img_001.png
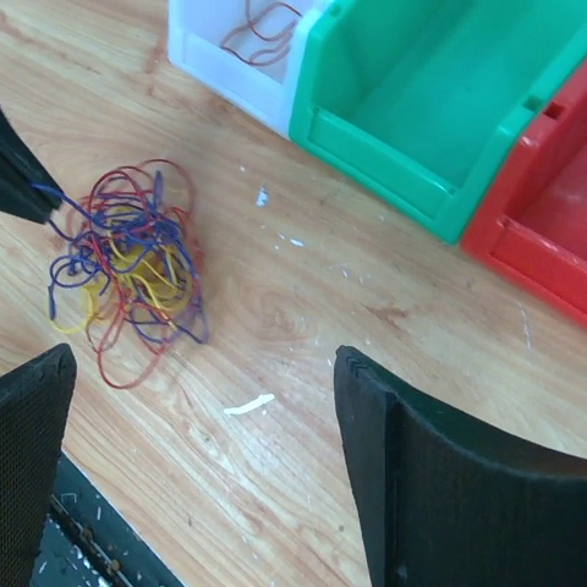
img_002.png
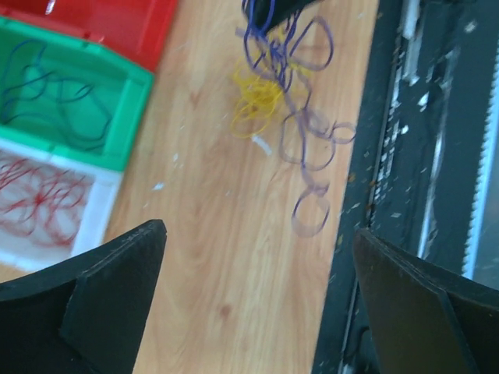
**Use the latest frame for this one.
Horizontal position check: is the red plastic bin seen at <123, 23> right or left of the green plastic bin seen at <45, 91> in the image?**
right

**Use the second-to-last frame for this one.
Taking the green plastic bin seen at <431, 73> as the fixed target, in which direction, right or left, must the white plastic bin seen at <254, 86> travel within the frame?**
right

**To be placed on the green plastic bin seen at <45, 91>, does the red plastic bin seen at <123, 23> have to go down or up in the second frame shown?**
down

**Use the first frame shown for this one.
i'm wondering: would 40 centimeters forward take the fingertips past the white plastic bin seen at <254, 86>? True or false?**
true

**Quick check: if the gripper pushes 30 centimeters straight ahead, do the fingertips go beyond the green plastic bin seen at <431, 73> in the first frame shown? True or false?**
true

